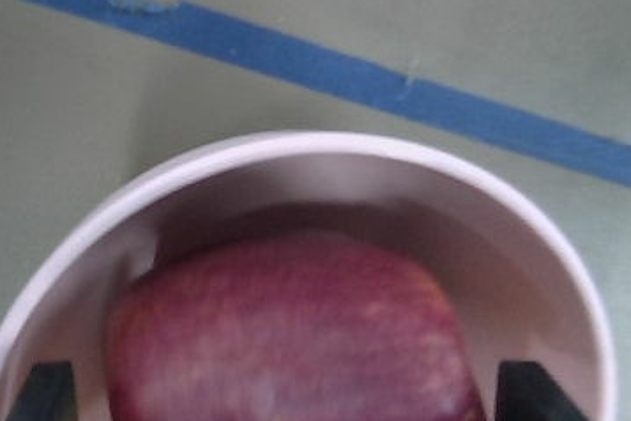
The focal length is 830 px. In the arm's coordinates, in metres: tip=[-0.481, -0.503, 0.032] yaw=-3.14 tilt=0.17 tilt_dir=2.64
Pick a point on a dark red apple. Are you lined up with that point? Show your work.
Dark red apple: pixel (299, 418)
Where the gripper would land: (284, 399)
Offset right in the picture ≈ 0.000 m
Offset up in the picture ≈ 0.004 m
Picture right, in the arm's axes = (cos(yaw), sin(yaw)) = (cos(-3.14), sin(-3.14)) = (-1.000, -0.002)
Picture up, in the arm's axes = (-sin(yaw), cos(yaw)) = (0.002, -1.000)
Move = offset right × picture right + offset up × picture up = 0.000 × (-1.000, -0.002) + 0.004 × (0.002, -1.000) = (0.000, -0.004) m
New position = tip + move = (-0.481, -0.503) + (0.000, -0.004) = (-0.481, -0.507) m
Distance to move = √(0.000² + (-0.004)²) = 0.004 m
Lined up (within 0.02 m)? 0.004 < 0.02, so yes
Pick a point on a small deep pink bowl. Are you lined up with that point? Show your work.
Small deep pink bowl: pixel (518, 285)
Where the gripper would land: (284, 399)
Offset right in the picture ≈ 0.062 m
Offset up in the picture ≈ 0.007 m
Picture right, in the arm's axes = (cos(yaw), sin(yaw)) = (cos(-3.14), sin(-3.14)) = (-1.000, -0.002)
Picture up, in the arm's axes = (-sin(yaw), cos(yaw)) = (0.002, -1.000)
Move = offset right × picture right + offset up × picture up = 0.062 × (-1.000, -0.002) + 0.007 × (0.002, -1.000) = (-0.062, -0.007) m
New position = tip + move = (-0.481, -0.503) + (-0.062, -0.007) = (-0.543, -0.510) m
Distance to move = √((-0.062)² + (-0.007)²) = 0.062 m
Lined up (within 0.02 m)? 0.062 ≥ 0.02, so no
